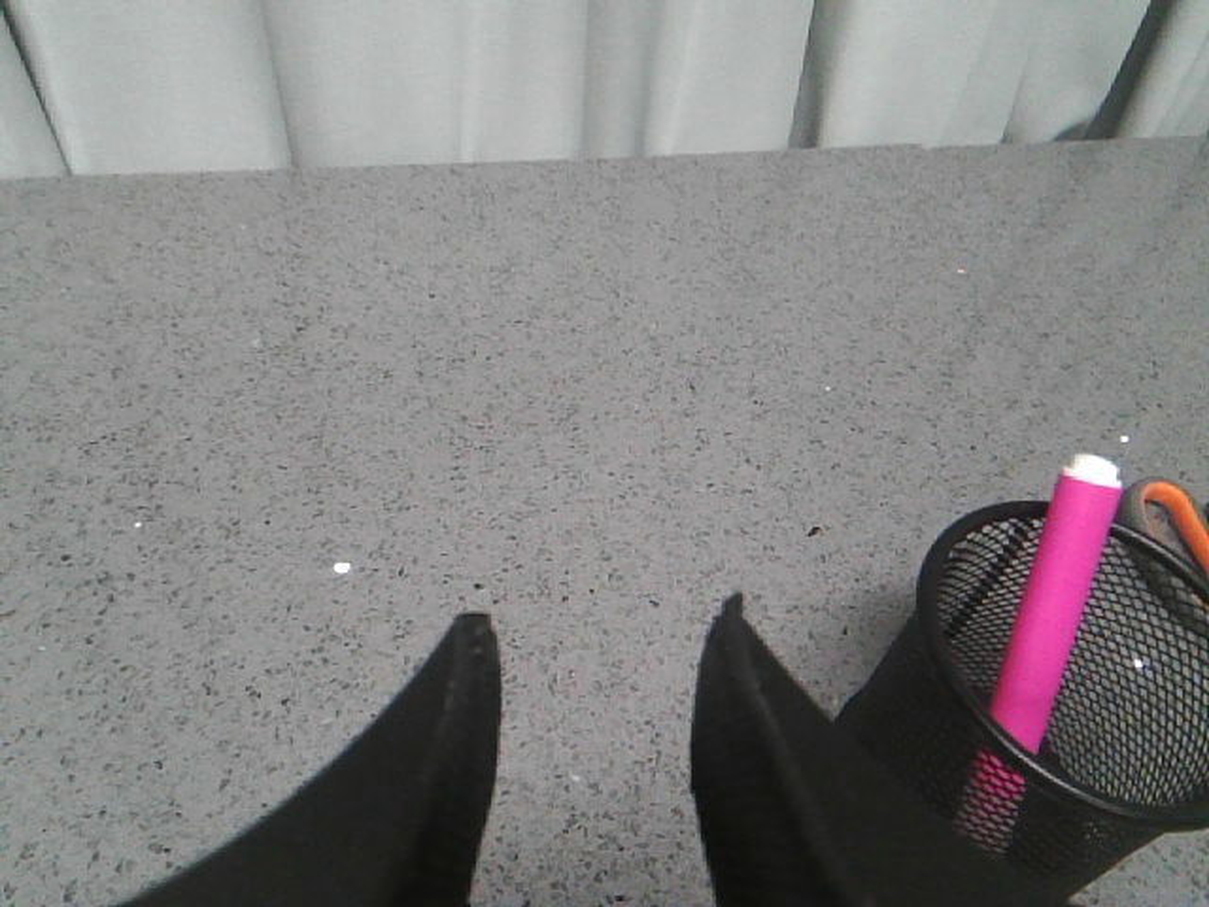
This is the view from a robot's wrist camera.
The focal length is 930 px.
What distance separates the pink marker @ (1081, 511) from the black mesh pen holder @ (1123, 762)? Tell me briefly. Going straight from the pink marker @ (1081, 511) to the black mesh pen holder @ (1123, 762) covers 9.0 centimetres.
